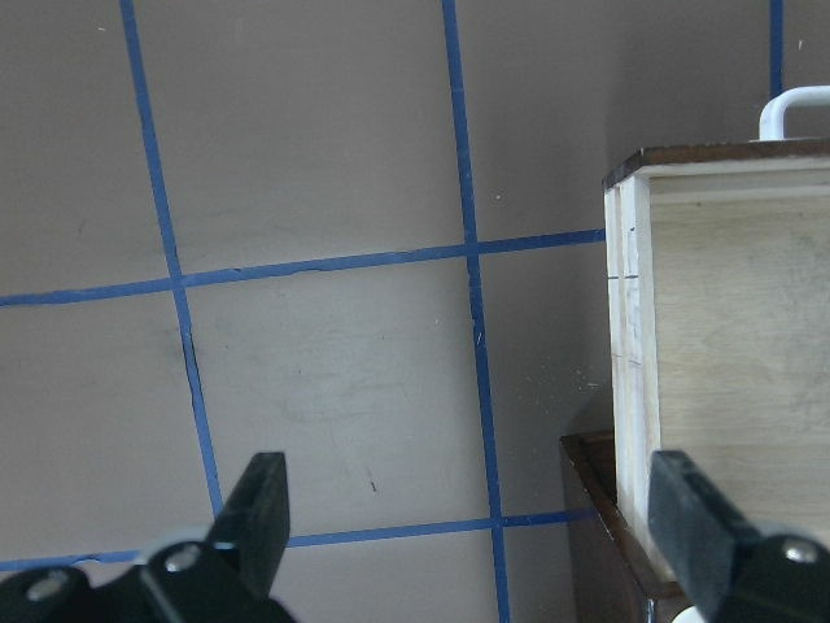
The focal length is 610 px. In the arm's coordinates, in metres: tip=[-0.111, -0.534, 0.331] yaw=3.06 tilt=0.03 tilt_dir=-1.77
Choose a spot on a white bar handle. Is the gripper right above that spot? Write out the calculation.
White bar handle: at (806, 96)
Where the gripper would land: (447, 288)
Offset right in the image ≈ 0.196 m
Offset up in the image ≈ 0.120 m
Image right, in the arm's axes = (cos(yaw), sin(yaw)) = (cos(3.06), sin(3.06)) = (-0.997, 0.082)
Image up, in the arm's axes = (-sin(yaw), cos(yaw)) = (-0.082, -0.997)
Move = offset right × image right + offset up × image up = 0.196 × (-0.997, 0.082) + 0.120 × (-0.082, -0.997) = (-0.205, -0.104) m
Target = tip + move = (-0.111, -0.534) + (-0.205, -0.104) = (-0.316, -0.638) m
Distance to move = √((-0.205)² + (-0.104)²) = 0.230 m
Lined up (within 0.02 m)? 0.230 ≥ 0.02, so no
